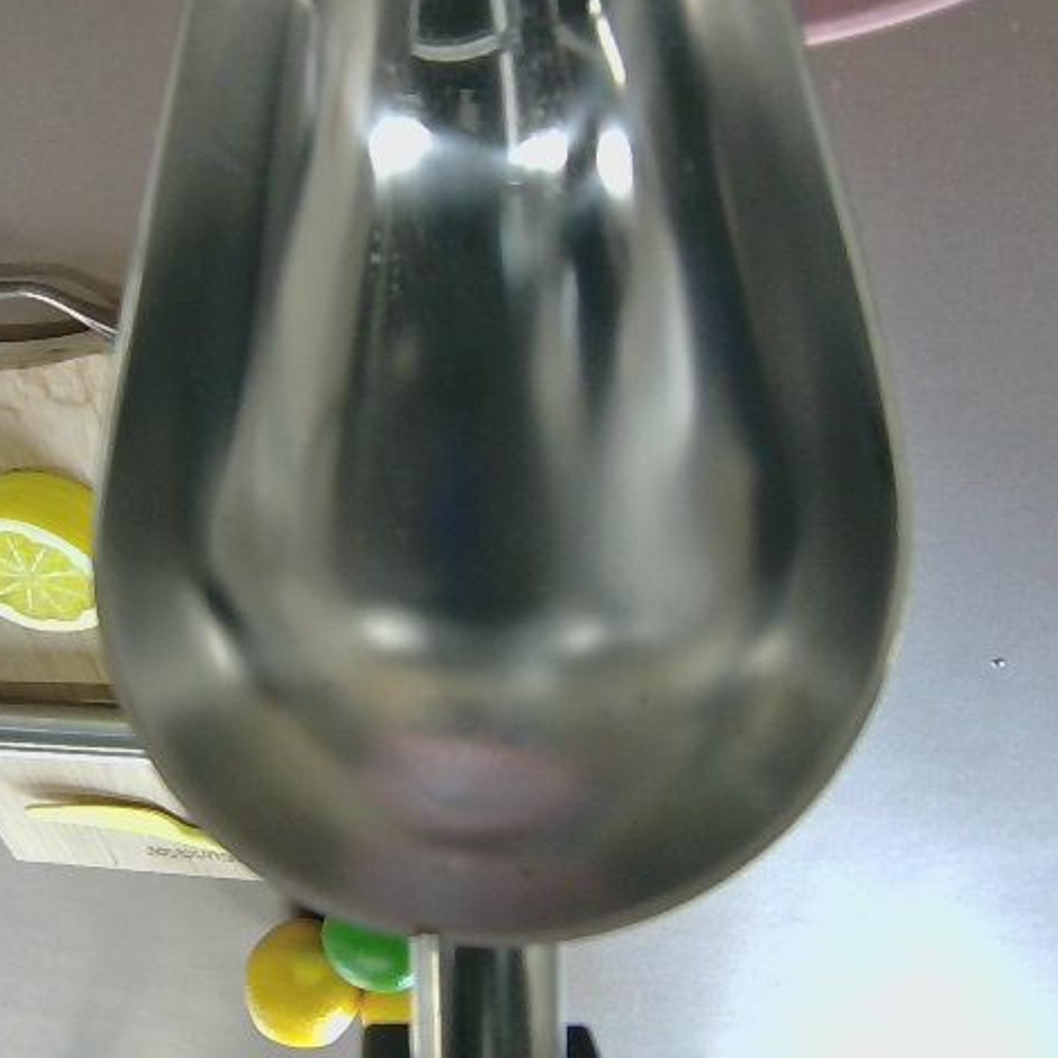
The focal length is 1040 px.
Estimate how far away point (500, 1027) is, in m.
0.115
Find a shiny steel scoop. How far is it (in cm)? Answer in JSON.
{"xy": [498, 563], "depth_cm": 13.3}
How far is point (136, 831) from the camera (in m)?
0.517
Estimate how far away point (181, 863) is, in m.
0.541
